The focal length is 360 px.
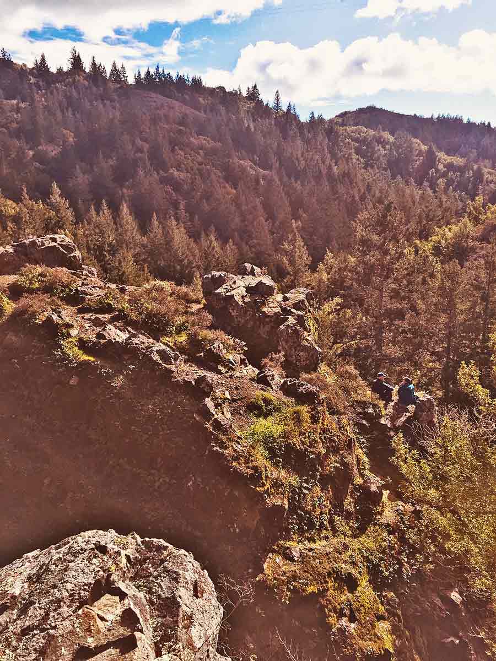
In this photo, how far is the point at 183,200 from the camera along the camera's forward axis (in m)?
66.9

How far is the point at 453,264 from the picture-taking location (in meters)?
26.6

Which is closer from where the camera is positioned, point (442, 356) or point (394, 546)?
point (394, 546)

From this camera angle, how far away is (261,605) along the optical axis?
870cm

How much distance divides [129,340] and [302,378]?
7752mm

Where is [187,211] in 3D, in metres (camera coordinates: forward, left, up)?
(65.00, 10.96, 21.68)

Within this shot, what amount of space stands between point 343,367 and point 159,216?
5059cm

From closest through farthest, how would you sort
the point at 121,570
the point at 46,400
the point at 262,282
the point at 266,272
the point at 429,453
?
the point at 121,570
the point at 46,400
the point at 429,453
the point at 262,282
the point at 266,272

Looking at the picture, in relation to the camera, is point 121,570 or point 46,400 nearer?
point 121,570

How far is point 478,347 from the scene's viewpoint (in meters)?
26.8

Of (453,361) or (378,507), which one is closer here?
(378,507)

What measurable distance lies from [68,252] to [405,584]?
19.7 m

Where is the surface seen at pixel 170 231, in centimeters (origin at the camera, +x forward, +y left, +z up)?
(4378, 948, 1211)

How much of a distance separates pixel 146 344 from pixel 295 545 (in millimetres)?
7781

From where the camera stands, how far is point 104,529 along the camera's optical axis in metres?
9.62

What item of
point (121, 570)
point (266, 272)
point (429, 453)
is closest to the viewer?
point (121, 570)

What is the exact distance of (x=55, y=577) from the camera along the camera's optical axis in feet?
21.4

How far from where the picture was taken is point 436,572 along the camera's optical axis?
10.9m

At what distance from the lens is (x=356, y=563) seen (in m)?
10.3

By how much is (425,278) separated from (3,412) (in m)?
30.0

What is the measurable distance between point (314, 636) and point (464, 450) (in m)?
6.30

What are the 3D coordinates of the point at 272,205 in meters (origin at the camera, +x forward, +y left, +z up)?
(68.25, -4.68, 23.92)

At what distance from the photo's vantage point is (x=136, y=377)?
11773 millimetres
